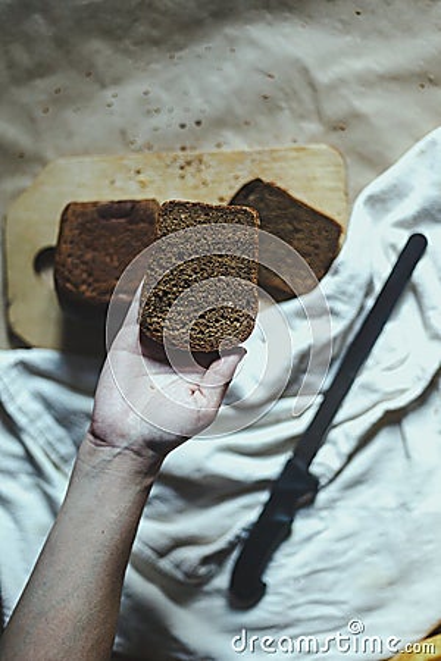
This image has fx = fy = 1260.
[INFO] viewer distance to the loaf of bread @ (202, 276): 92.2 cm.
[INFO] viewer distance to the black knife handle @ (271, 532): 102.7 cm.
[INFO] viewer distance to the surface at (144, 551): 103.3 cm.
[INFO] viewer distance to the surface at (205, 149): 113.1 cm.
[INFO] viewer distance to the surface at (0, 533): 104.5 cm.
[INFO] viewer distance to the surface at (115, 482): 91.6 cm.
